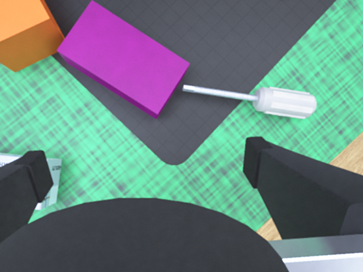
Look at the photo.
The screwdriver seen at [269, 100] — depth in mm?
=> 221
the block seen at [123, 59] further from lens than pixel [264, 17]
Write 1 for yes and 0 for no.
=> 0
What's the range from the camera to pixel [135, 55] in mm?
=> 203
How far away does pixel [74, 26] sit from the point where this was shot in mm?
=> 198
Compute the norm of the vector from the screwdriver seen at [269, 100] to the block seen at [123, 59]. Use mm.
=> 130
